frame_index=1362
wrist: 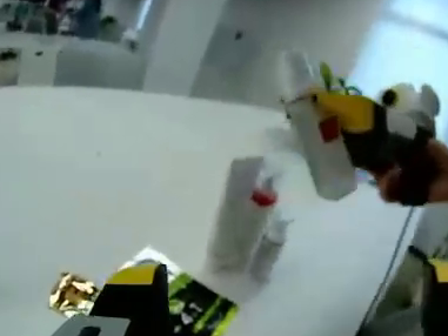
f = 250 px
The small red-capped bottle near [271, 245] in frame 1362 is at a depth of 328 mm.
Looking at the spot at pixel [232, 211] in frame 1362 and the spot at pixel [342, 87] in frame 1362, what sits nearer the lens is the spot at pixel [232, 211] in frame 1362.
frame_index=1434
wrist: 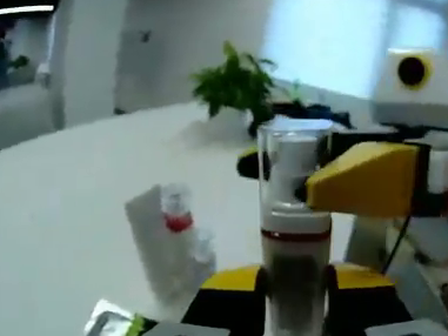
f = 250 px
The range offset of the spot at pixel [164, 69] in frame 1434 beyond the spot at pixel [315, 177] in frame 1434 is 2743 mm.
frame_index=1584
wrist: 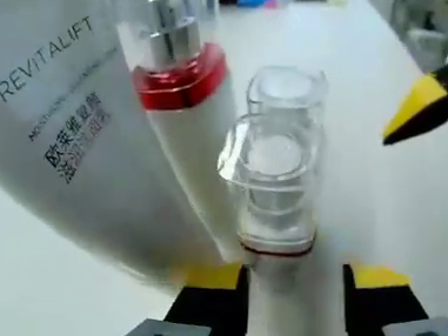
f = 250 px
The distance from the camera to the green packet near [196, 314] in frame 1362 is 280 mm.
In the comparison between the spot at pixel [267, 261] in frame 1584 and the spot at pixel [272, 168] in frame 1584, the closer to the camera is the spot at pixel [272, 168] in frame 1584.
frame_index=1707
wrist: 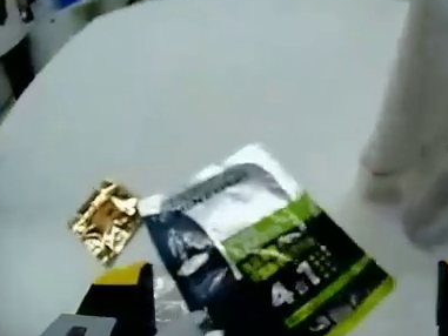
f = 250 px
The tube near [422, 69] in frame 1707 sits 84 mm from the camera.
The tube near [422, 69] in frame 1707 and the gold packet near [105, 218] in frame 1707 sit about 242 mm from each other.
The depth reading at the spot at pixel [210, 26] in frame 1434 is 2370 mm.
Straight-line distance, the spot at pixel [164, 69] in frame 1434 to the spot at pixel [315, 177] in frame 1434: 3084 mm.
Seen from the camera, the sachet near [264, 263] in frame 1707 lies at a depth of 150 mm.
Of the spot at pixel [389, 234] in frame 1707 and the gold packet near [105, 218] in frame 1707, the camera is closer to the spot at pixel [389, 234] in frame 1707.
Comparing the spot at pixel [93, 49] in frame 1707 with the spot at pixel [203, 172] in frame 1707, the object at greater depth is the spot at pixel [93, 49] in frame 1707.
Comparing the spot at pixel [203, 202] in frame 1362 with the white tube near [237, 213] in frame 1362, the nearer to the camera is the white tube near [237, 213] in frame 1362.
